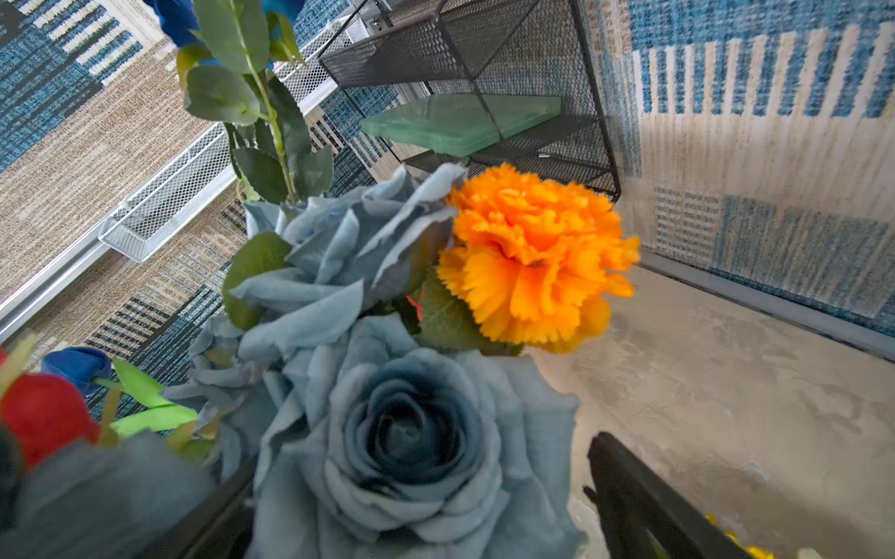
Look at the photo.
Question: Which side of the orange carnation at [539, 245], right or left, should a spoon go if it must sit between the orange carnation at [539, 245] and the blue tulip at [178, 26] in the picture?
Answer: Left

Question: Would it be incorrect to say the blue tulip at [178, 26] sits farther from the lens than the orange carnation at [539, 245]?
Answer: No

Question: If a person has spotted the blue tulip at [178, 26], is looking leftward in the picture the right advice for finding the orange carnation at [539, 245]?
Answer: No

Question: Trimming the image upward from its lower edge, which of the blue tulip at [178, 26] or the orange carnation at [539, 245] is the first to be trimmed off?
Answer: The orange carnation

